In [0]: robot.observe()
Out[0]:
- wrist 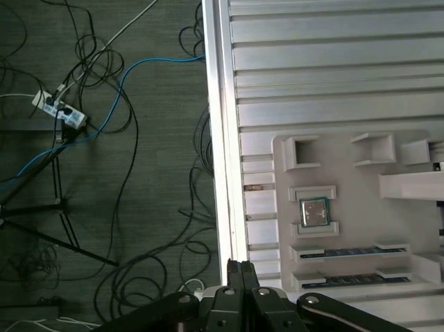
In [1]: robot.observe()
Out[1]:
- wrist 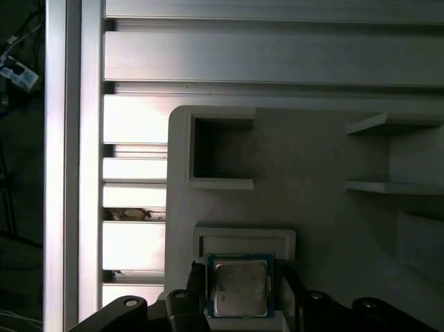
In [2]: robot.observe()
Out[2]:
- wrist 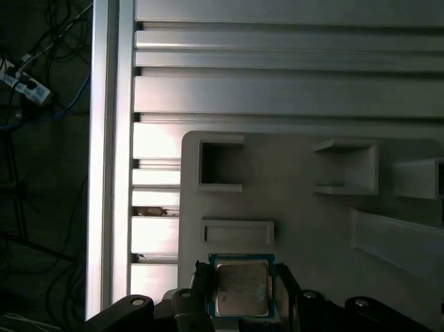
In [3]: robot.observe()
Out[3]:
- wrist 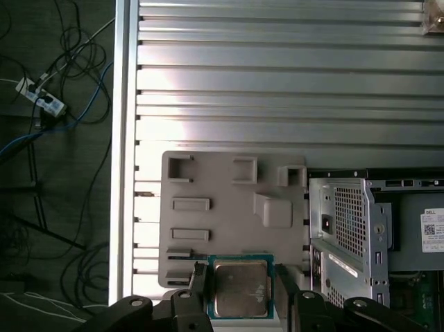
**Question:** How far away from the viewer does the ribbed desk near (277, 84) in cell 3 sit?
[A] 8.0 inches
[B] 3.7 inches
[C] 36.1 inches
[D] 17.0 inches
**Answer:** [D]

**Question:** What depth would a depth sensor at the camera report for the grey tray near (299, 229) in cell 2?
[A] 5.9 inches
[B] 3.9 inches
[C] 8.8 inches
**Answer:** [C]

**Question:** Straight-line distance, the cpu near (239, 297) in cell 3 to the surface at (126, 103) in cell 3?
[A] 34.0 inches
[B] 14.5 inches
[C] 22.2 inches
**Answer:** [B]

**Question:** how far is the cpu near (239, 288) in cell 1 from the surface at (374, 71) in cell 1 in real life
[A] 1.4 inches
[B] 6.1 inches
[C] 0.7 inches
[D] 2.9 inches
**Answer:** [B]

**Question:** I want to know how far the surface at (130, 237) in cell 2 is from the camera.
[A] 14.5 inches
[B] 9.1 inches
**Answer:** [B]

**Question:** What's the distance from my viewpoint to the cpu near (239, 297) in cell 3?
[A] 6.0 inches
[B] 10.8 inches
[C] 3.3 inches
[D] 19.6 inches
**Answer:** [A]

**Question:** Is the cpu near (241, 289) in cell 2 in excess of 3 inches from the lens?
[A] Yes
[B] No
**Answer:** [A]

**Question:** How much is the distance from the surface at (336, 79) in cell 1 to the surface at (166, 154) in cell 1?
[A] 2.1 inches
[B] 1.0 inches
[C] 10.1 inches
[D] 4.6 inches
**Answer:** [D]

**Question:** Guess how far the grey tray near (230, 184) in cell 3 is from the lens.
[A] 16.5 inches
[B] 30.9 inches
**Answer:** [A]

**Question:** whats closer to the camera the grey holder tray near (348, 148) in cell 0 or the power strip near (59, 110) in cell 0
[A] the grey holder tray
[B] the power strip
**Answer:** [A]

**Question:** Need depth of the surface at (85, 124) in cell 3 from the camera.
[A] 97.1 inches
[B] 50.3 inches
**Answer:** [B]

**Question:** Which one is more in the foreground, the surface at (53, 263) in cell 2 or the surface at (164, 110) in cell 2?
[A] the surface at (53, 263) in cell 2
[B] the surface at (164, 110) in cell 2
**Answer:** [B]

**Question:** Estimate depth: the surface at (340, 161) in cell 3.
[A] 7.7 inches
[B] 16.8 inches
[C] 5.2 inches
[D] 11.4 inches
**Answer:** [B]

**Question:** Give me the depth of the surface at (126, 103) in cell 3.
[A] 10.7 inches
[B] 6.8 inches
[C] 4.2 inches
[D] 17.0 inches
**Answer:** [D]

